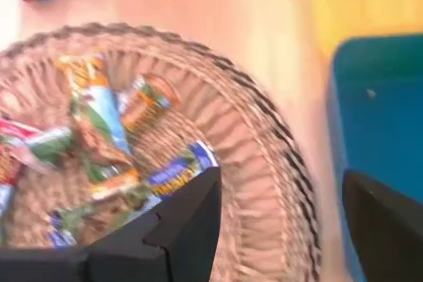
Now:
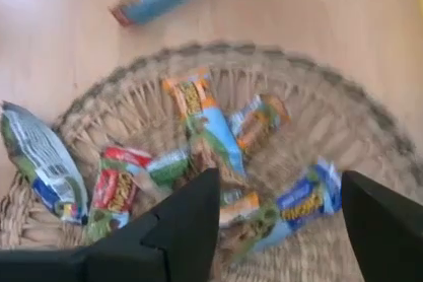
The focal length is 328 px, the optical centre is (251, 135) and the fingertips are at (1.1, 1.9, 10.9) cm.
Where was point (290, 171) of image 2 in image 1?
[177, 150]
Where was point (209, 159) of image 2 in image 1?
[90, 135]
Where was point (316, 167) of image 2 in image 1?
[195, 147]
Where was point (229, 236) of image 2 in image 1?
[103, 209]
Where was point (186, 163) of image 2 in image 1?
[69, 139]
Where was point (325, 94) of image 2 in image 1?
[215, 79]
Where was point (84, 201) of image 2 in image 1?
out of view
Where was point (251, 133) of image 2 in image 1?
[135, 112]
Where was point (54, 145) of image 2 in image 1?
out of view
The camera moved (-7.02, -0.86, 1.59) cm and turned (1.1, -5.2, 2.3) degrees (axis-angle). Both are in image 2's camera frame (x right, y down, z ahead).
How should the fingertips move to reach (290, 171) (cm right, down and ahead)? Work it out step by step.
Same point in image 1: (177, 150)
Lens distortion: small
Without the rotation = (177, 150) rotated by (-1.1, 5.2, -2.3) degrees = (208, 158)
Parallax in x = 208 - 290 = -82 px
Pixels from centre = 208 - 251 = -43 px
Depth = (focal length * move right - pixels from centre * move ahead) / parallax = (328 * (-7.02) - (-43) * 1.59) / (-82) = (-2302.56 - (-68.37)) / (-82) = -2234.19 / (-82) = 27.2 cm
Right of the camera = (x - centre x) * depth / focal length = (290 - 251) * 27.2 / 328 = 3.2 cm
Down from the camera = (y - centre y) * depth / focal length = (171 - 135) * 27.2 / 328 = 3.0 cm
Offset = (right, down, depth) - fingertips = (3.2, 3.0, 27.2) - (1.1, 1.9, 10.9) = (2.1, 1.1, 16.3) cm
Would the fingertips close on that exact spot? no
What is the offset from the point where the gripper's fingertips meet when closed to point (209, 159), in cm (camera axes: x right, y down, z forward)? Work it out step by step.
Same point in image 1: (90, 135)
Lens distortion: small
Without the rotation = (90, 135) rotated by (-1.1, 5.2, -2.3) degrees = (126, 147)
Parallax in x = 126 - 209 = -83 px
Pixels from centre = 126 - 251 = -125 px
Depth = (focal length * move right - pixels from centre * move ahead) / parallax = (328 * (-7.02) - (-125) * 1.59) / (-83) = (-2302.56 - (-198.75)) / (-83) = -2103.81 / (-83) = 25.3 cm
Right of the camera = (x - centre x) * depth / focal length = (209 - 251) * 25.3 / 328 = -3.2 cm
Down from the camera = (y - centre y) * depth / focal length = (159 - 135) * 25.3 / 328 = 1.9 cm
Offset = (right, down, depth) - fingertips = (-3.2, 1.9, 25.3) - (1.1, 1.9, 10.9) = (-4.3, 0.0, 14.4) cm
Would the fingertips close on that exact spot? no
